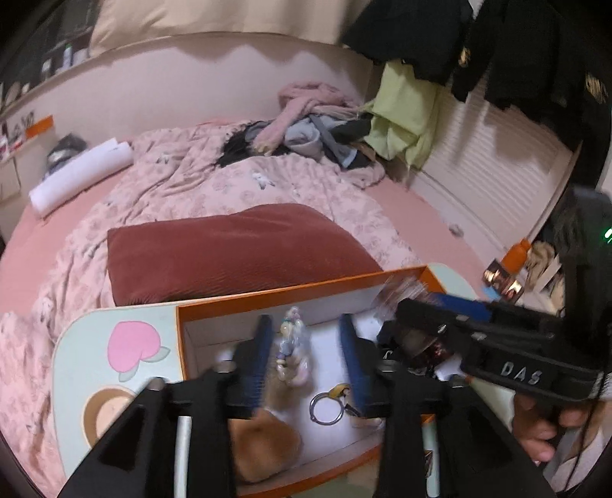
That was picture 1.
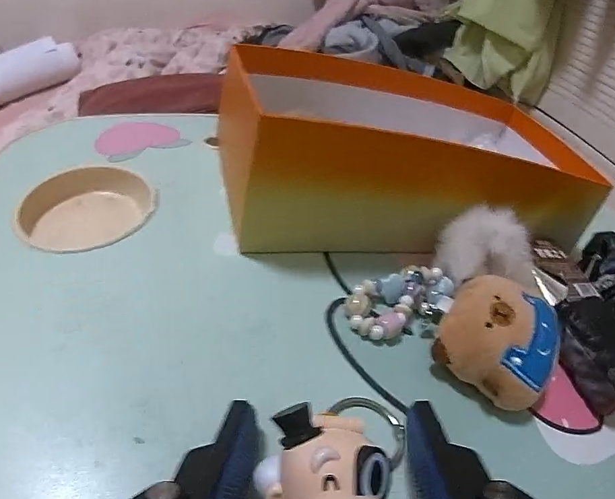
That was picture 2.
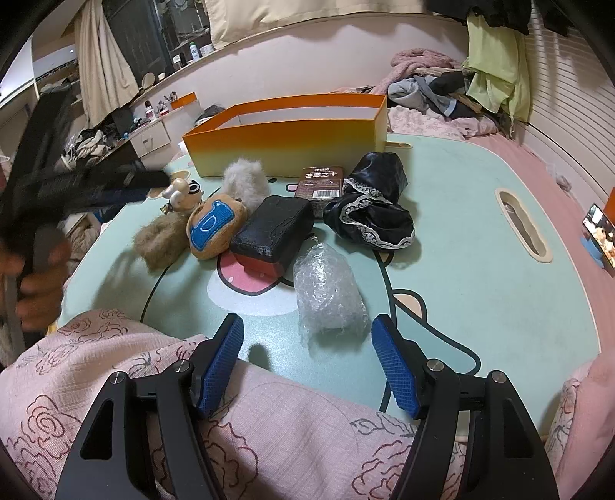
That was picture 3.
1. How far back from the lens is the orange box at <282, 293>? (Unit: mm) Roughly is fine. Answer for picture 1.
approx. 172 mm
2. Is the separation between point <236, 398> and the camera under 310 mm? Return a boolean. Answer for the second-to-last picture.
true
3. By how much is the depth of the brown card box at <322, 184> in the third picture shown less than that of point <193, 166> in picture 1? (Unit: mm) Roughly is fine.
496 mm
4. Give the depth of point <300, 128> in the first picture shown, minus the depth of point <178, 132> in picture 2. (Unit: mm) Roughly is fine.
508 mm
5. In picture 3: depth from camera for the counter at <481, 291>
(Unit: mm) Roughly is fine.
approx. 109 mm
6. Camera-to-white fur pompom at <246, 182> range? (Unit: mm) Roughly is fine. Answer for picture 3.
approx. 174 mm
